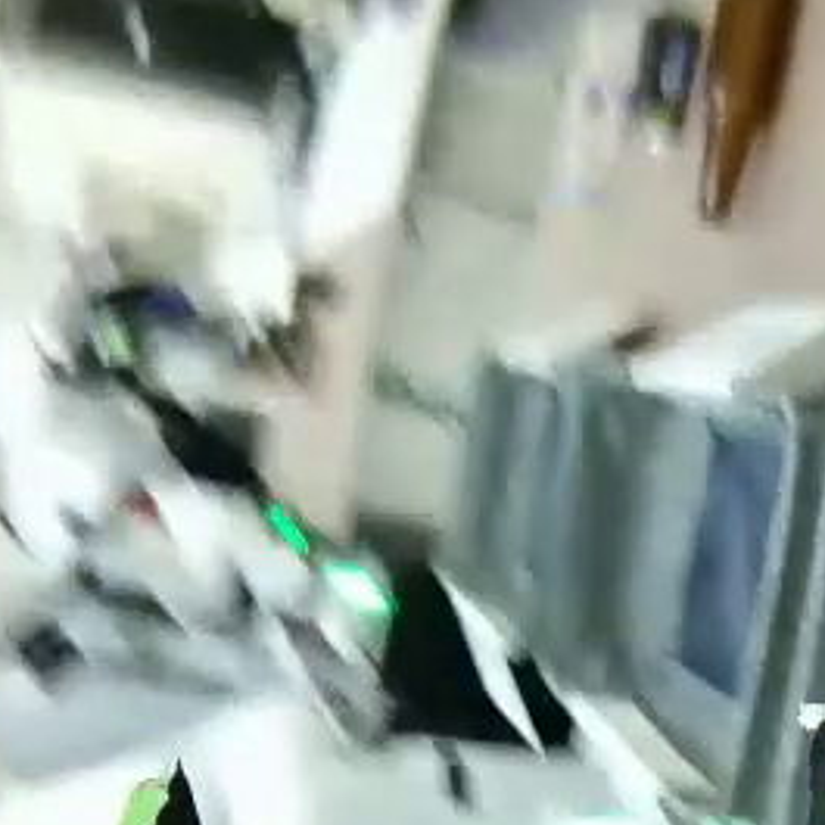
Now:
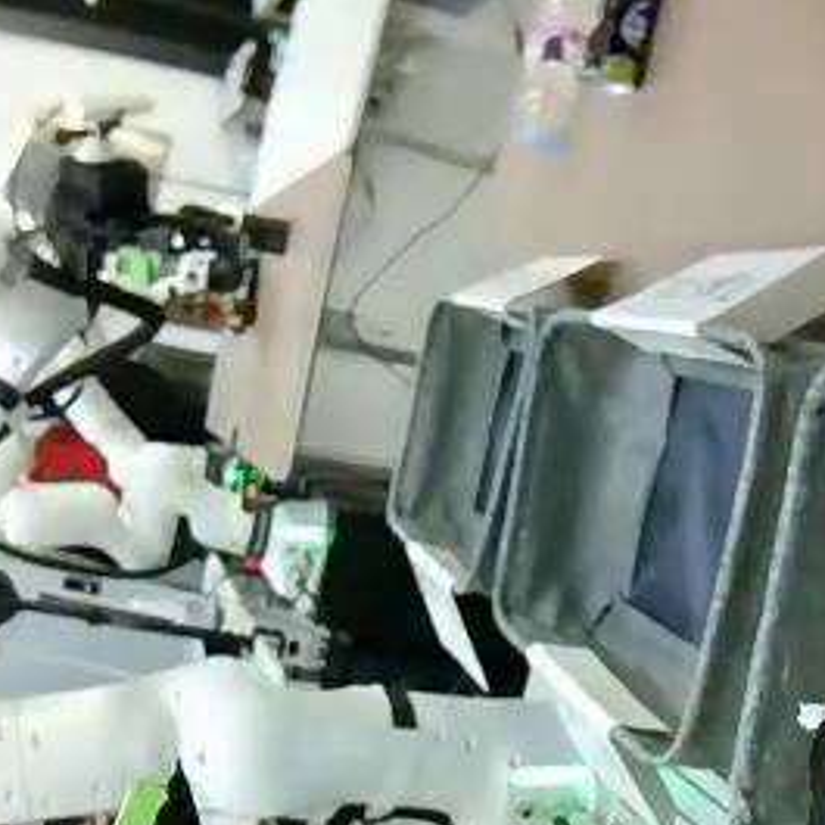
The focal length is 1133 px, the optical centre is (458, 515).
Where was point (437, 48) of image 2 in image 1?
[482, 100]
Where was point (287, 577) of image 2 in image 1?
[348, 641]
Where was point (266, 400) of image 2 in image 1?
[322, 458]
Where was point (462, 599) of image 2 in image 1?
[512, 658]
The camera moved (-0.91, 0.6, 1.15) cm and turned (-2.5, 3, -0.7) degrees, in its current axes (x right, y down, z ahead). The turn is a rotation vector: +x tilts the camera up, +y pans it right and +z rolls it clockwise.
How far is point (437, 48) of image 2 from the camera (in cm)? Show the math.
In image 1: (482, 100)
Lens distortion: too large to triangulate
Estimated depth ~ 347.0 cm
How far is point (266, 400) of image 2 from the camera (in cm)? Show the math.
In image 1: (322, 458)
Lens distortion: small
Without the rotation = (322, 458) rotated by (2.5, -3, 0.7) degrees = (262, 406)
Shift in y = 406 - 400 = 6 px, too small to triangulate
Estimated depth ~ 236.0 cm
